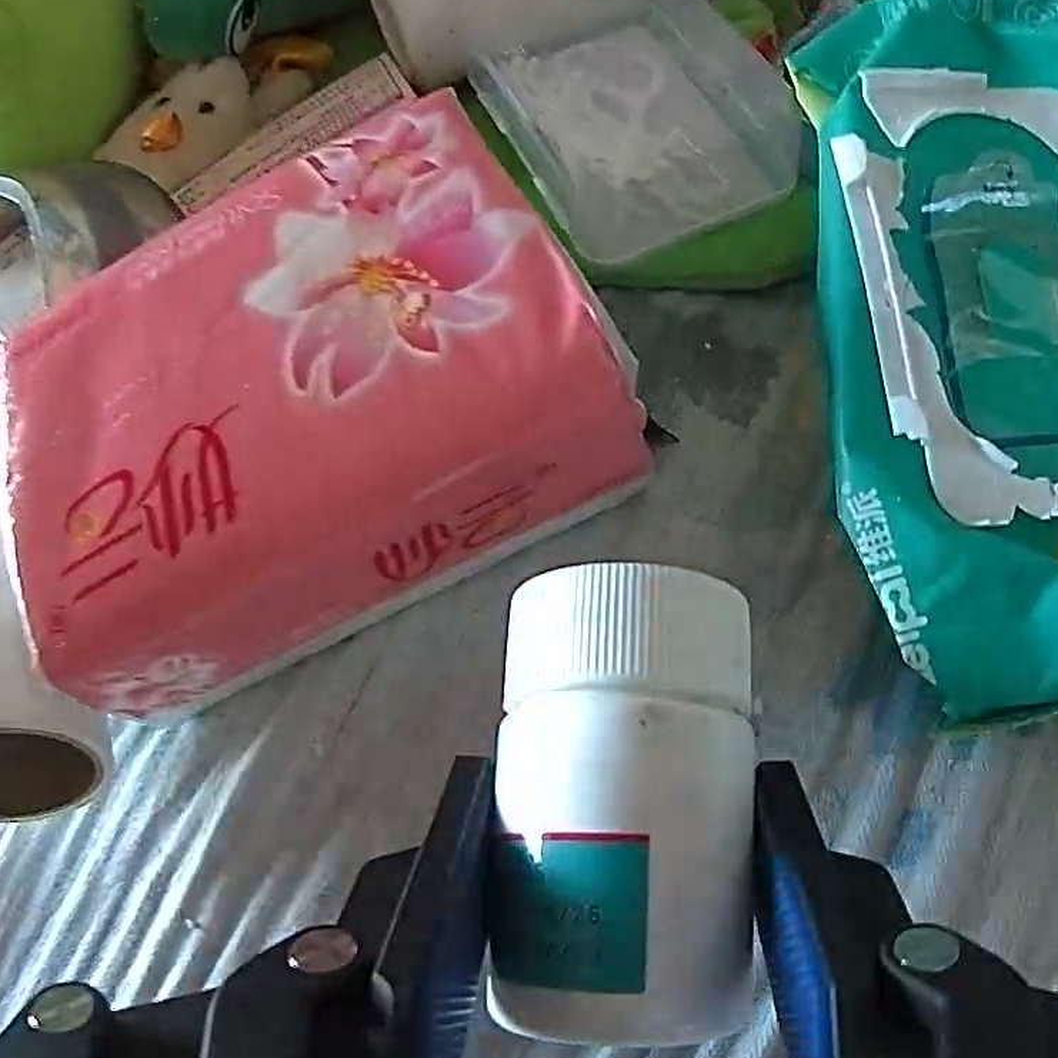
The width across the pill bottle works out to 3cm.
